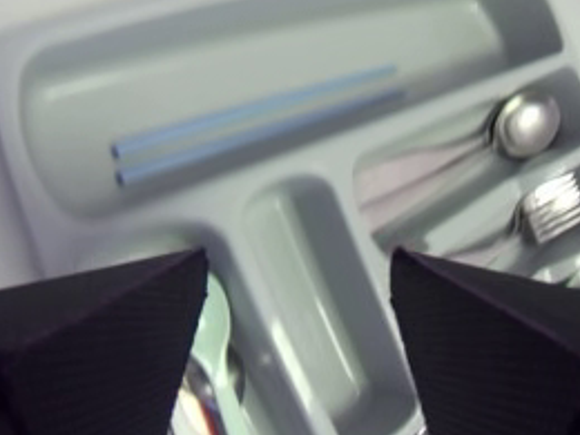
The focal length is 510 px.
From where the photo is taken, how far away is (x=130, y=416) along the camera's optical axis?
84 millimetres

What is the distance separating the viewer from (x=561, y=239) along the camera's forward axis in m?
0.322

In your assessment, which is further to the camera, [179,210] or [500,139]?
[500,139]

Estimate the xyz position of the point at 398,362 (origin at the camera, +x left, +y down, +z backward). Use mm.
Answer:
(-47, 65, -215)

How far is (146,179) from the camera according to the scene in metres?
0.213

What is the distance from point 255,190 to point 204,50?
85mm

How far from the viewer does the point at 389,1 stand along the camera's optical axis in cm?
28.4

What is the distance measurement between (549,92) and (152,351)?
334 mm

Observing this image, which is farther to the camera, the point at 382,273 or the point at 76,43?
the point at 382,273

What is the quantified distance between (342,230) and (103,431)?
15.1 cm

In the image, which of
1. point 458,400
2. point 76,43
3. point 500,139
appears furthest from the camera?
point 500,139

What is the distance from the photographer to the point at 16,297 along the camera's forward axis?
69mm

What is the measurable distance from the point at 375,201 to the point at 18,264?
17.9cm

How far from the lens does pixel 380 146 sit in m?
0.223

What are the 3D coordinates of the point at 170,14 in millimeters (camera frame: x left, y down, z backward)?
(50, -83, -194)

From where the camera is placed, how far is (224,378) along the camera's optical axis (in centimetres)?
21.3

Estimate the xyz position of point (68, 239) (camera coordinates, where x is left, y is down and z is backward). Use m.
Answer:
(0.078, 0.010, -0.168)

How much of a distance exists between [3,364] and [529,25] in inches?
14.83

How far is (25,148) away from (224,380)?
12.5 centimetres

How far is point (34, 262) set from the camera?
190mm

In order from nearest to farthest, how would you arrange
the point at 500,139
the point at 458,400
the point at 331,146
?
the point at 458,400
the point at 331,146
the point at 500,139

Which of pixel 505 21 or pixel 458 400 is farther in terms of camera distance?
pixel 505 21

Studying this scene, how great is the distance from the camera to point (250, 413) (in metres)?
0.218
